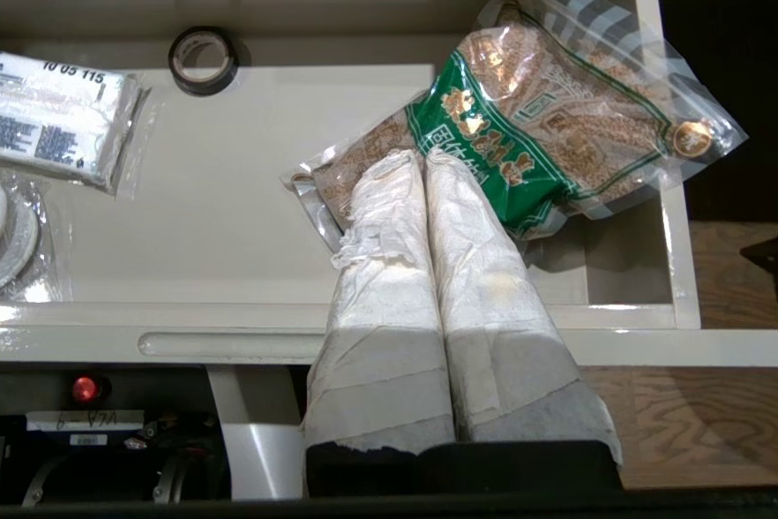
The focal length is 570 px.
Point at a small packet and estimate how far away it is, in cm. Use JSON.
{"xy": [21, 114], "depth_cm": 49.0}
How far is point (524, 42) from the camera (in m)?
0.432
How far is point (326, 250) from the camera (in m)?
0.497
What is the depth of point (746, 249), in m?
0.858
